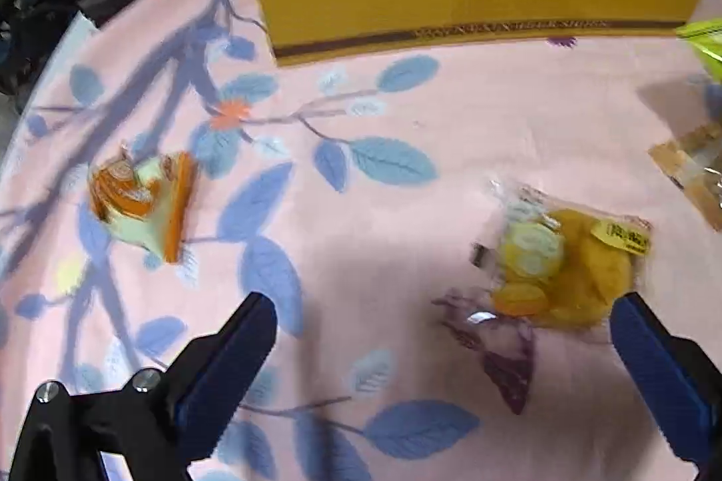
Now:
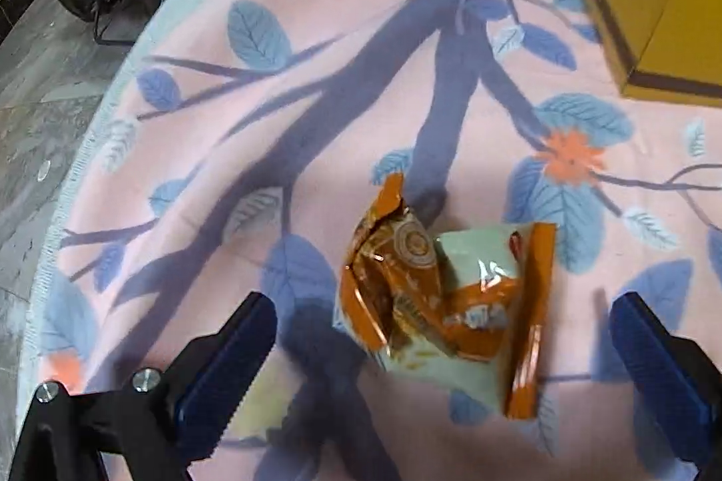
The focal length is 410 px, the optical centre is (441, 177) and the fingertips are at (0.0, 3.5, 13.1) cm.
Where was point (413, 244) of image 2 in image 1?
[122, 170]
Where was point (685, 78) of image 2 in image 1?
[308, 41]
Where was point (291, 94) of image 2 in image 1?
[91, 114]
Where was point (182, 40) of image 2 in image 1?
[47, 95]
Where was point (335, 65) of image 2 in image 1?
[112, 93]
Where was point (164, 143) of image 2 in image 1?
[39, 156]
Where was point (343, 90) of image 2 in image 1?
[115, 107]
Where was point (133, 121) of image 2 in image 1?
[23, 145]
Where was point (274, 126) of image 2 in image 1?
[83, 132]
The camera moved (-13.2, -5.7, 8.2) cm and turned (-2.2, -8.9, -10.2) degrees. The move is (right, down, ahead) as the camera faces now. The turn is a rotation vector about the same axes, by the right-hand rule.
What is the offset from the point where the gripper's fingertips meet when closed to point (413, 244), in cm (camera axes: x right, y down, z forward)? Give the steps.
Same point in image 1: (122, 170)
Lens distortion: too large to triangulate
Estimated depth ≈ 11.0 cm
Right of the camera = (x - centre x) * depth / focal length = (413 - 441) * 11.0 / 410 = -0.8 cm
Down from the camera = (y - centre y) * depth / focal length = (244 - 177) * 11.0 / 410 = 1.8 cm
Offset = (right, down, depth) - fingertips = (-0.8, 1.8, 11.0) - (0.0, 3.5, 13.1) = (-0.8, -1.7, -2.1) cm
Would the fingertips close on that exact spot? no
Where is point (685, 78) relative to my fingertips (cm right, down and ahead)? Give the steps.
Same point in image 1: (308, 41)
Lens distortion: too large to triangulate
Estimated depth ≈ 15.4 cm
Right of the camera ≈ 10.8 cm
Down from the camera ≈ -4.4 cm
Offset = (right, down, depth) - fingertips = (10.8, -4.4, 15.4) - (0.0, 3.5, 13.1) = (10.8, -7.9, 2.3) cm
Would the fingertips close on that exact spot? no
